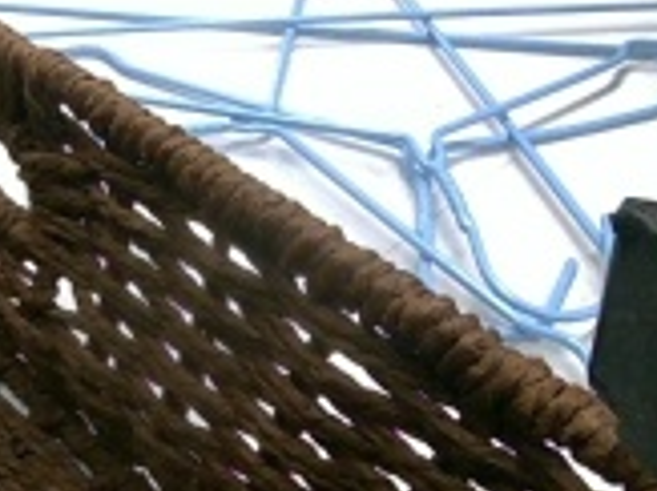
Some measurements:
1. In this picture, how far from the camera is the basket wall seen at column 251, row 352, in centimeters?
~16.2 centimeters.
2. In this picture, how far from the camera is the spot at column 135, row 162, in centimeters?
~16.7 centimeters.
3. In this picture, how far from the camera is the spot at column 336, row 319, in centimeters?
~14.2 centimeters.
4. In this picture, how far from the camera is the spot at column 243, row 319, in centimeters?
~16.1 centimeters.
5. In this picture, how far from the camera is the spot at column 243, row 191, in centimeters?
~15.0 centimeters.
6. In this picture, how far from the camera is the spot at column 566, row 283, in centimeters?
~32.1 centimeters.
